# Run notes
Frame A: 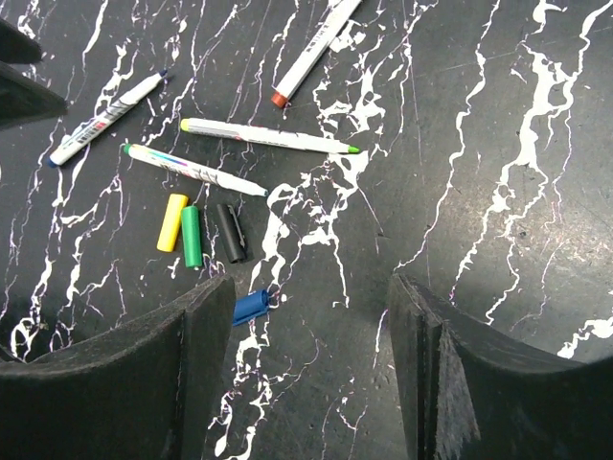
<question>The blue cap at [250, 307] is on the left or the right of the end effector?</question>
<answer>left</answer>
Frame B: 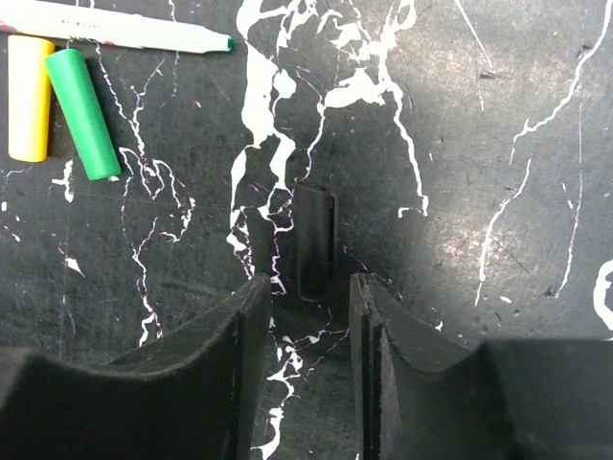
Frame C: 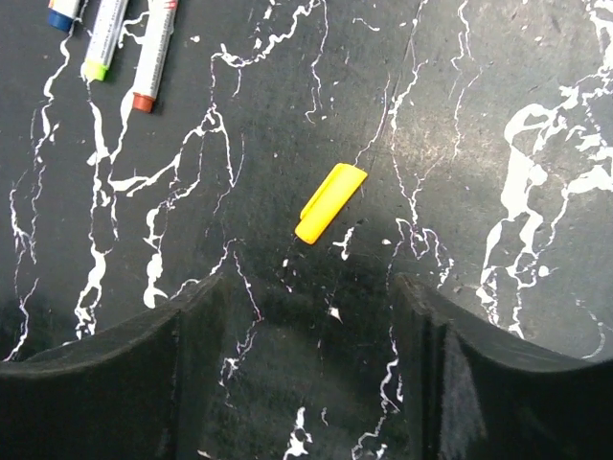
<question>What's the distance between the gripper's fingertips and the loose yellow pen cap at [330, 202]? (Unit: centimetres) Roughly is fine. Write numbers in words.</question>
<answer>five centimetres</answer>
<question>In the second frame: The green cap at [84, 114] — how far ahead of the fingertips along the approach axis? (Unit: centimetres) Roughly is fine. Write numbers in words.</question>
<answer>four centimetres</answer>
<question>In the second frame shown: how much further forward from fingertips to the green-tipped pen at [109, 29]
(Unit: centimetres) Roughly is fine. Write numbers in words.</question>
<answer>five centimetres</answer>
